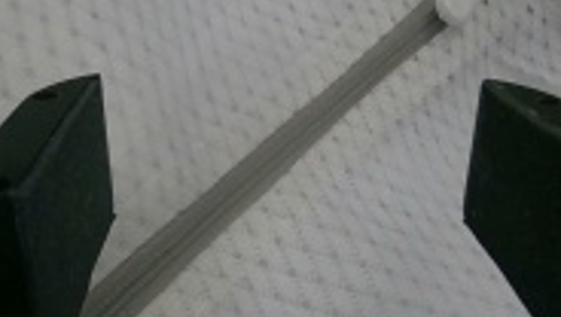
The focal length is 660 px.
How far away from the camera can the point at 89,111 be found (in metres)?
0.102

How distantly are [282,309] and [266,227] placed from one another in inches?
0.78

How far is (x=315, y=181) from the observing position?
0.562ft

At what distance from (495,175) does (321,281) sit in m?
0.062

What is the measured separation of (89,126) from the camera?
0.334ft

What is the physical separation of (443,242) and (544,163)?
3.36 inches

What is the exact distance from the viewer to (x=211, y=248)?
154 millimetres

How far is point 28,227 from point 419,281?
0.118m

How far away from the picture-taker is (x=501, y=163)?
0.359 feet

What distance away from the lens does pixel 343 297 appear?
0.162 m

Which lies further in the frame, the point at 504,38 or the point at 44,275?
the point at 504,38

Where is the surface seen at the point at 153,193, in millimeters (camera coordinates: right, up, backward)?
(-30, -8, -154)

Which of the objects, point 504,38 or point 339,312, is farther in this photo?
point 504,38

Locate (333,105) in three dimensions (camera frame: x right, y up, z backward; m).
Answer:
(0.014, 0.015, -0.182)

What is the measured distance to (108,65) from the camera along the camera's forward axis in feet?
0.528

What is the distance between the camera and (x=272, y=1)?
0.620 ft

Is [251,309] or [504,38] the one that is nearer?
[251,309]
